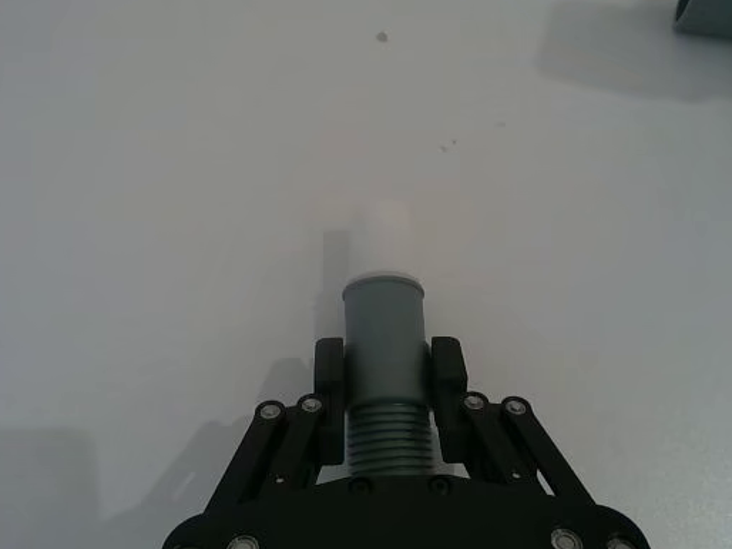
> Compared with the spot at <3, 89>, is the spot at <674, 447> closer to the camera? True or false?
true
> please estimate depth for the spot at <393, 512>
4.1 inches
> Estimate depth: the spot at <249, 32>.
10.2 inches
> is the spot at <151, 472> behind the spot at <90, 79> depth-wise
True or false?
false
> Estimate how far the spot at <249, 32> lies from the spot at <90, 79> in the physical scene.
2.9 inches
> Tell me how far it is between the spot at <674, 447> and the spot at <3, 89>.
11.8 inches
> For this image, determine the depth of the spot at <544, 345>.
7.2 inches
